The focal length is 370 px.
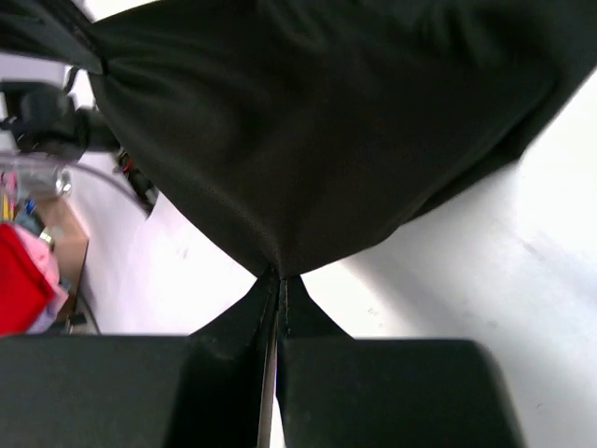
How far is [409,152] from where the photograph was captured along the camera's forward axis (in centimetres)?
20.5

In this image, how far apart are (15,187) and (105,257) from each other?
0.31 metres

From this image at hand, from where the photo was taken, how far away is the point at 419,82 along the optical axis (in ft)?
0.72

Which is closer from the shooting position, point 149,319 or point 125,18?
point 125,18

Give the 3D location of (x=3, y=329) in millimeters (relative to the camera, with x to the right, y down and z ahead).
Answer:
(-495, 168, 604)

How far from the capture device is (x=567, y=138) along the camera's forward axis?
191 mm

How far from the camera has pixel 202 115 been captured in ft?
0.62

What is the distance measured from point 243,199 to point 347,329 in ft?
0.61

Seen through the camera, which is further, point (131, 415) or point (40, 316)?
point (40, 316)

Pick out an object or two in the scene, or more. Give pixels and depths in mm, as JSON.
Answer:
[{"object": "cloth", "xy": [317, 122], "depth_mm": 211}]

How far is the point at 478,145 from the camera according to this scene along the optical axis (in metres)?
0.20

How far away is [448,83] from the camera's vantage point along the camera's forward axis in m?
0.21

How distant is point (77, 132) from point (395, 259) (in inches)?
16.74

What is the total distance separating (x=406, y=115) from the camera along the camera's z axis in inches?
8.42

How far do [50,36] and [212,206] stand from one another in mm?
151

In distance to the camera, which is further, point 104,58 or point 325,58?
point 325,58

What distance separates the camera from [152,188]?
0.52 metres

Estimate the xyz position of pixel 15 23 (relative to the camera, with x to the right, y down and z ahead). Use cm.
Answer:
(-16.2, -11.8, 20.7)
